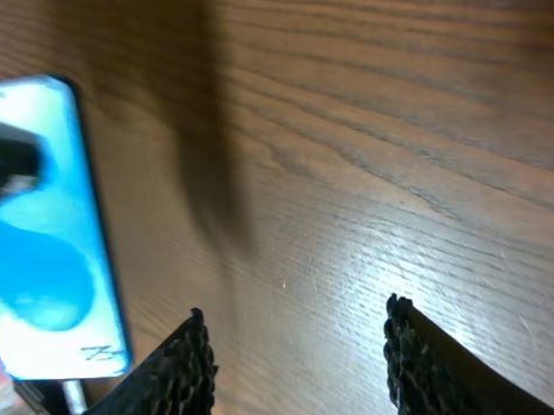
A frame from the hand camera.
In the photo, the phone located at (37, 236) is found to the left of the gripper.
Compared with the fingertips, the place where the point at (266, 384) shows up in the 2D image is lower.
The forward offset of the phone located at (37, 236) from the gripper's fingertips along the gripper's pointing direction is 3.7 inches.
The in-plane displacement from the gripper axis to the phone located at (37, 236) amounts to 5.0 inches left and 0.9 inches down.
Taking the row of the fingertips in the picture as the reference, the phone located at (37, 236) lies above it.
